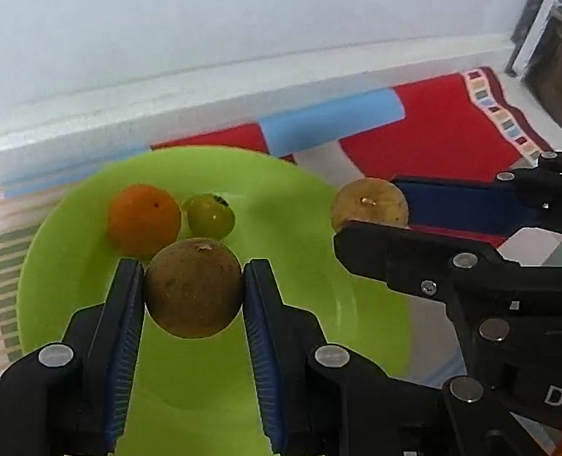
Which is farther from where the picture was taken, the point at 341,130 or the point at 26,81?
the point at 341,130

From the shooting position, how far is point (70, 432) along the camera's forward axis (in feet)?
0.210

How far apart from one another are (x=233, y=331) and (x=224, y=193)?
9.3 centimetres

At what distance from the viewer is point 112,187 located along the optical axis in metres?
0.260

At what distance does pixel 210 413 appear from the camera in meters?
0.210

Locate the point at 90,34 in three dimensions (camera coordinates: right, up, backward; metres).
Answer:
(-0.106, 0.109, -0.222)

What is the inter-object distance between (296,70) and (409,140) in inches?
4.87

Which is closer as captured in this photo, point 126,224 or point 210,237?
point 126,224

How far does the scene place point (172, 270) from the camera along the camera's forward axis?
106 millimetres

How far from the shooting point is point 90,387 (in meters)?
0.072

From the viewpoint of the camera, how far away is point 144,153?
29.2 centimetres

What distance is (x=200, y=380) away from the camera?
0.723 feet

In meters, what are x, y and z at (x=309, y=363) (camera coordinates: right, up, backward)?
(0.006, -0.025, -0.080)

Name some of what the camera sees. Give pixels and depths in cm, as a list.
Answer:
- small round orange mandarin [145,219]: 23.3 cm
- round brown kiwi-like fruit [193,287]: 10.5 cm
- little green fruit [210,215]: 25.6 cm
- bright green round plastic plate [360,320]: 25.7 cm

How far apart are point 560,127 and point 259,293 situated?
57.2 centimetres

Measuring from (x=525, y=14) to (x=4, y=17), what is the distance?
2.030ft

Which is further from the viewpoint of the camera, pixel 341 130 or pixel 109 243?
pixel 341 130

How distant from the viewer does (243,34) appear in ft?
0.945
